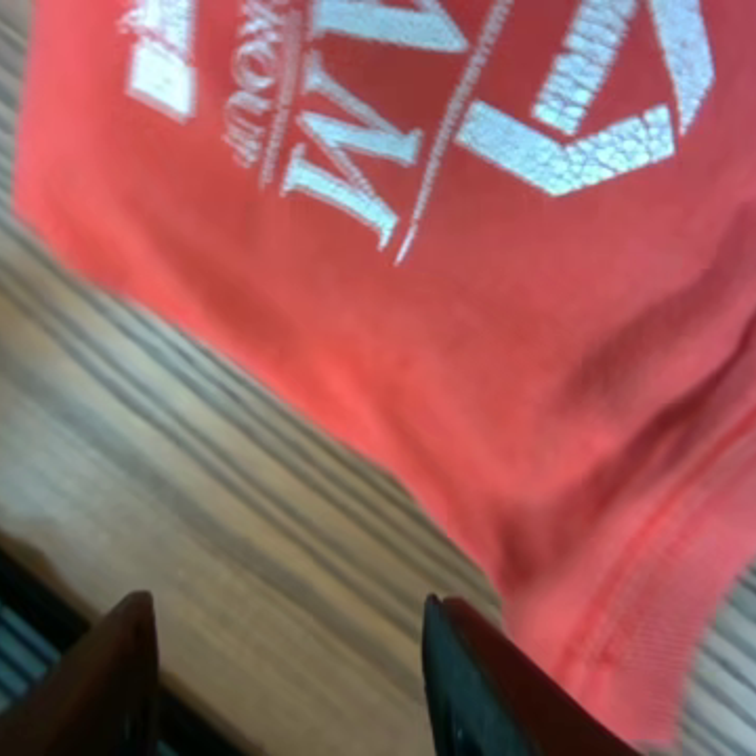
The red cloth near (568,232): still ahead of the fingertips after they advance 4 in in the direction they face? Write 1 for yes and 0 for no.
0
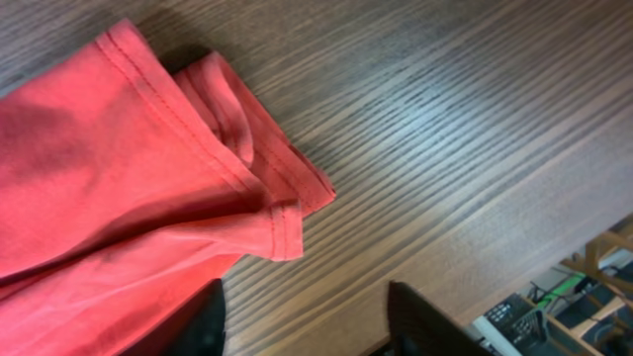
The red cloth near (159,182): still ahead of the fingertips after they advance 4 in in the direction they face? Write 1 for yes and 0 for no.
0
